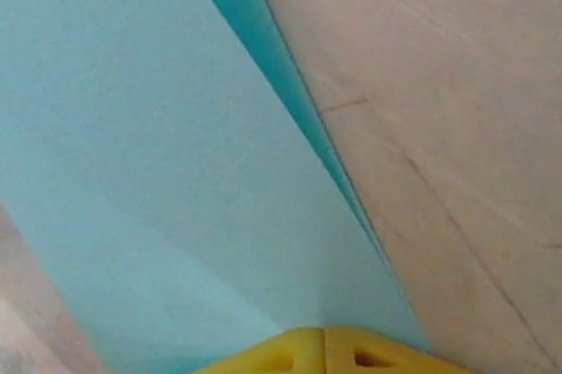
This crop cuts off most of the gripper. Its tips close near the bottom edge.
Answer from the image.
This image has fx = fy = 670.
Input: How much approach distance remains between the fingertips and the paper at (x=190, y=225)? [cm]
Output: 1.8
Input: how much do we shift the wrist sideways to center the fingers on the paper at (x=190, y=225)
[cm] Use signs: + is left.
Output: 2.1
